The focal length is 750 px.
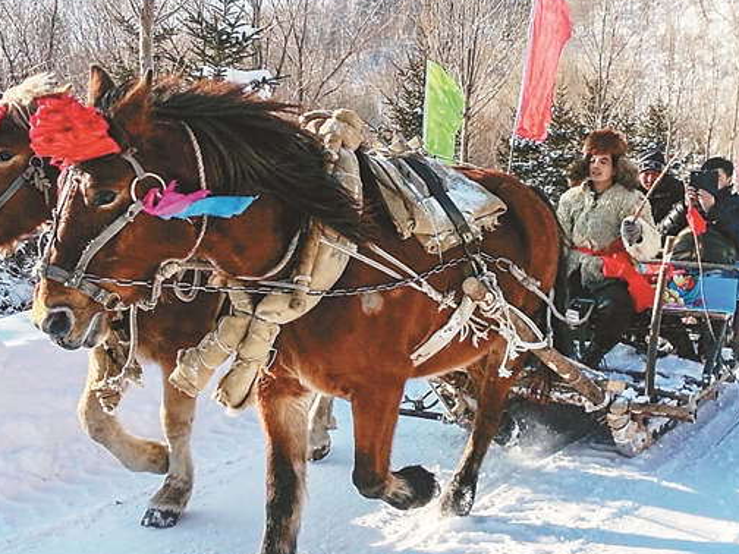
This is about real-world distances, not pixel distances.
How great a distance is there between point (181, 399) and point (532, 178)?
14.9 meters

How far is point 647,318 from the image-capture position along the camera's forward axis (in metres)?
5.25

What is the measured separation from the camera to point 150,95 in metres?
2.65

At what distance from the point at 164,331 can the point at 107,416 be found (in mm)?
572

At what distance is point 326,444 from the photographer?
15.6 feet

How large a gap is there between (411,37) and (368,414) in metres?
12.9

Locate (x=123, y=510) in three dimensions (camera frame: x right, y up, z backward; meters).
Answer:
(-1.27, -1.22, -4.04)

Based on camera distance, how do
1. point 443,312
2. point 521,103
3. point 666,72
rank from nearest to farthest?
point 443,312
point 521,103
point 666,72

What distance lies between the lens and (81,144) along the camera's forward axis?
2.44 m

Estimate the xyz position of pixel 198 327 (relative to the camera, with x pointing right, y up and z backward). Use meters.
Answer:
(-0.83, -0.24, -3.72)

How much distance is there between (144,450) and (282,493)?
4.18ft

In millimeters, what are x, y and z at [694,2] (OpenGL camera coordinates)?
(24650, 20874, -54845)

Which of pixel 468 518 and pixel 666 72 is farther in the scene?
pixel 666 72

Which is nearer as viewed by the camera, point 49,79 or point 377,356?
point 377,356

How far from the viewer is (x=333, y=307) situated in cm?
301

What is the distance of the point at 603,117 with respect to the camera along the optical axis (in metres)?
17.2

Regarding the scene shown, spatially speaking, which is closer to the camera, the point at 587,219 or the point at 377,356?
the point at 377,356

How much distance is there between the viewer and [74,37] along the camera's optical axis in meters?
18.8

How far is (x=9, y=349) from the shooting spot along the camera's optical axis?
4.93 m

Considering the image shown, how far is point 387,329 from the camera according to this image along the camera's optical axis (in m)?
3.14

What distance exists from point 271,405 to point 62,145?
4.39ft

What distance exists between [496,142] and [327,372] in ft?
65.7

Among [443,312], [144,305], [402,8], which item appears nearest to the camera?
[144,305]
